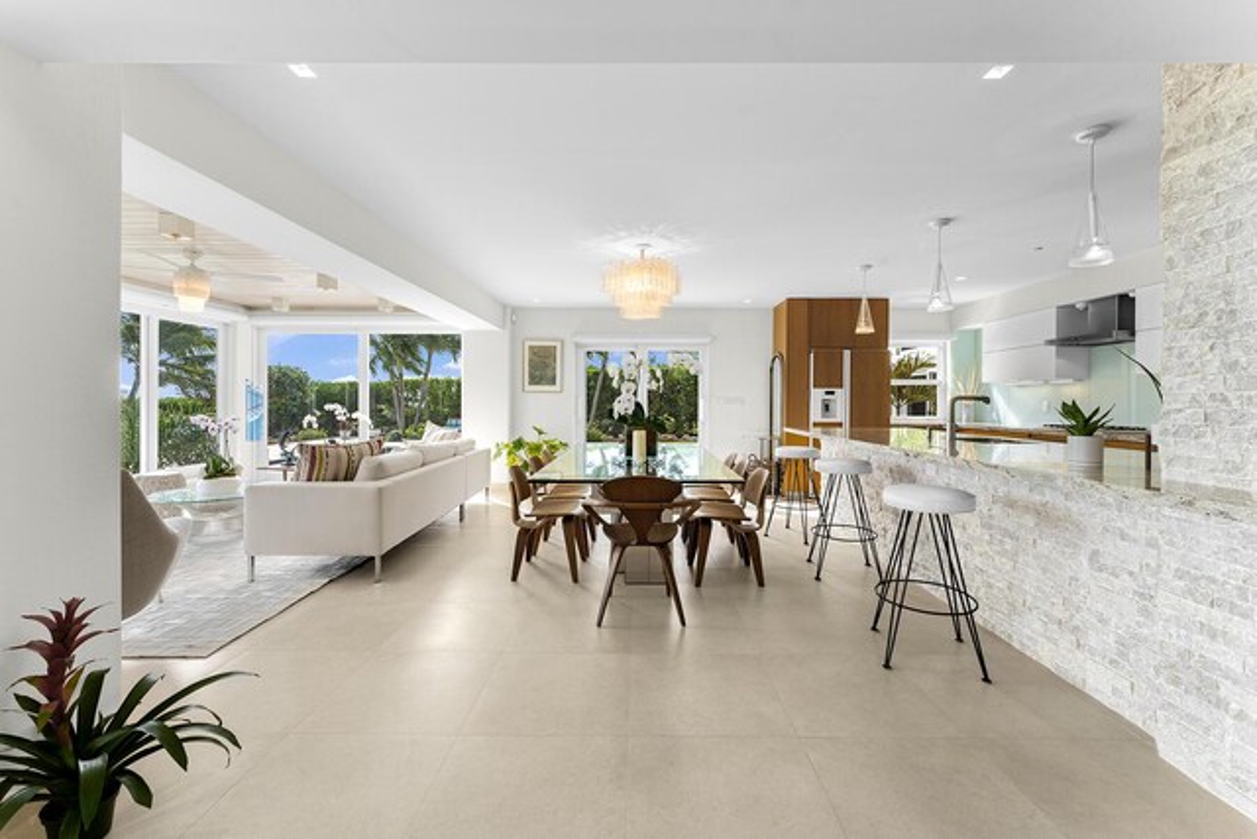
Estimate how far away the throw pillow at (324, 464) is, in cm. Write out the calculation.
Endpoints: (295, 462), (347, 462)
True size ≈ 35.5 cm
Size in the image = 347 - 295 = 52 px
Focal length ≈ 600 px
Depth = focal length · true size / size in the image = 600 · 35.5 / 52 = 409.6 cm
